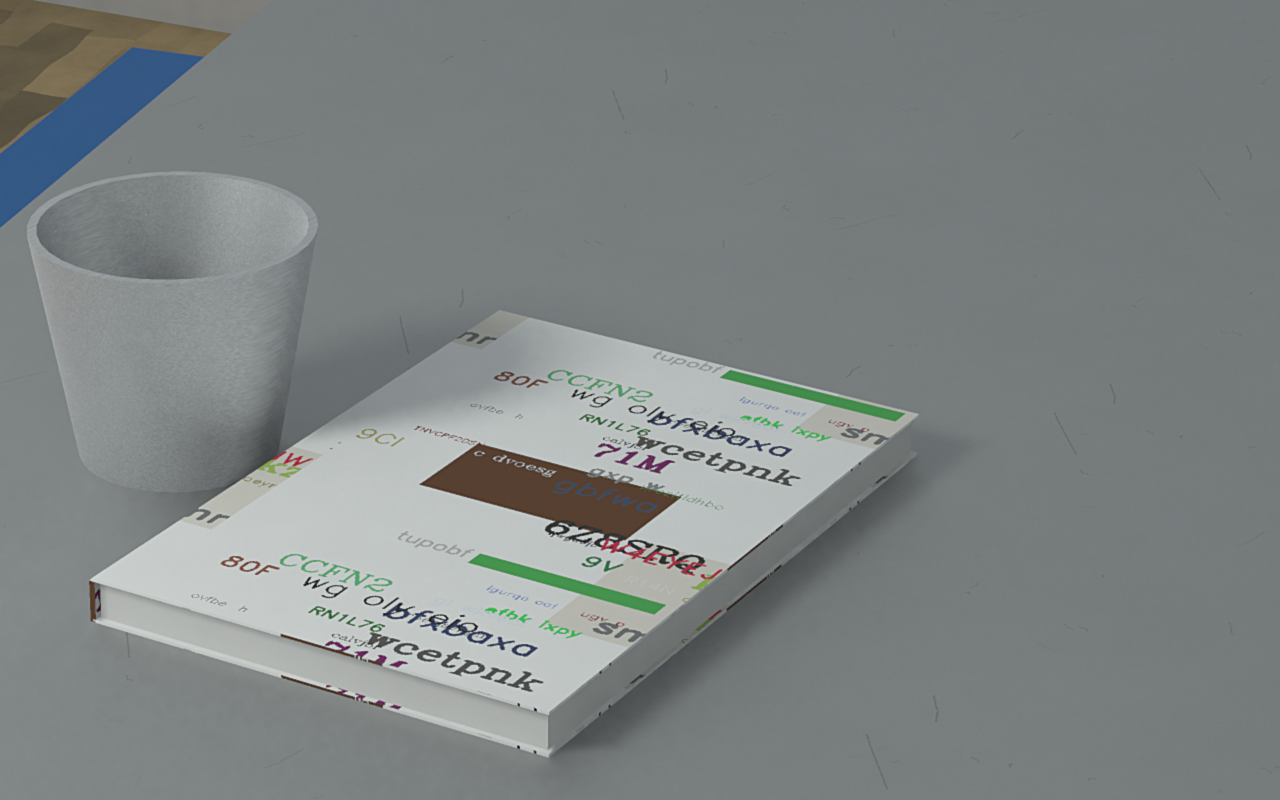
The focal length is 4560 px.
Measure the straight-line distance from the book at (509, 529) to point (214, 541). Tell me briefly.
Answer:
Going straight from the book at (509, 529) to point (214, 541) covers 0.09 meters.
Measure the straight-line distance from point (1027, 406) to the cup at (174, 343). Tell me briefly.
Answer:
Going straight from point (1027, 406) to the cup at (174, 343) covers 0.29 meters.
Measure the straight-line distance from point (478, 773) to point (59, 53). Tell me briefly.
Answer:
Going straight from point (478, 773) to point (59, 53) covers 2.91 meters.
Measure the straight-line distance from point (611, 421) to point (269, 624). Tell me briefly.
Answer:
Going straight from point (611, 421) to point (269, 624) covers 0.17 meters.
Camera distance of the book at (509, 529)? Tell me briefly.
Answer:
The range from the camera to the book at (509, 529) is 1.39 meters.
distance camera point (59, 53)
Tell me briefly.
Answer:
Measured from the camera, point (59, 53) is 4.12 meters away.
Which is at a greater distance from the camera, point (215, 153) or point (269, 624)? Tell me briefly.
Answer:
Between point (269, 624) and point (215, 153), the one that lies farther from the camera is point (215, 153).
